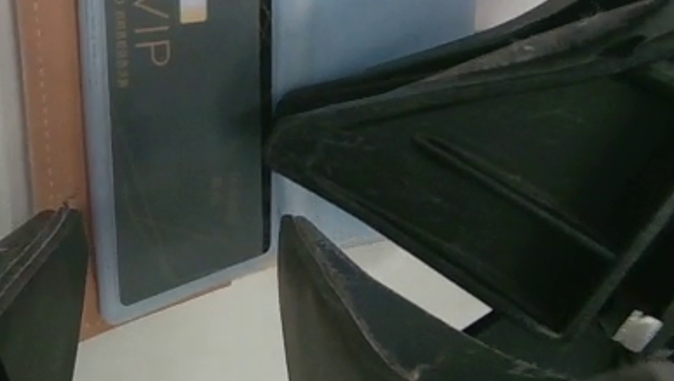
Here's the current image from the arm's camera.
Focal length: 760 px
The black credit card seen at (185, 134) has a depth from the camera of 19.2 centimeters.
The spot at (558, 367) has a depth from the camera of 37.6 centimeters.
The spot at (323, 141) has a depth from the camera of 18.2 centimeters.
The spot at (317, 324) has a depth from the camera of 9.5 centimeters.
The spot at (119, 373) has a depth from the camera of 20.2 centimeters.
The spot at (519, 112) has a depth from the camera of 17.9 centimeters.
